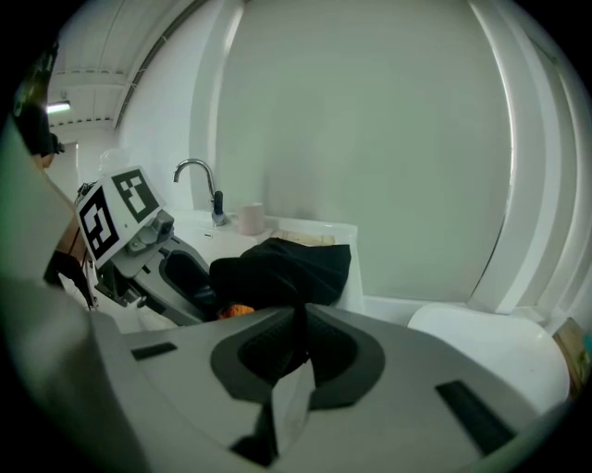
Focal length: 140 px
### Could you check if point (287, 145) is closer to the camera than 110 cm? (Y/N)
Y

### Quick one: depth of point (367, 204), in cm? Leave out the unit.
51.5

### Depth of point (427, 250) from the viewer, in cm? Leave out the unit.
48.3

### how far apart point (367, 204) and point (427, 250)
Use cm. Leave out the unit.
35.2

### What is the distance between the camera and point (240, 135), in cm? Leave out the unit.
57.4

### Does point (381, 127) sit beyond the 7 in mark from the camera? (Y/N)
Y

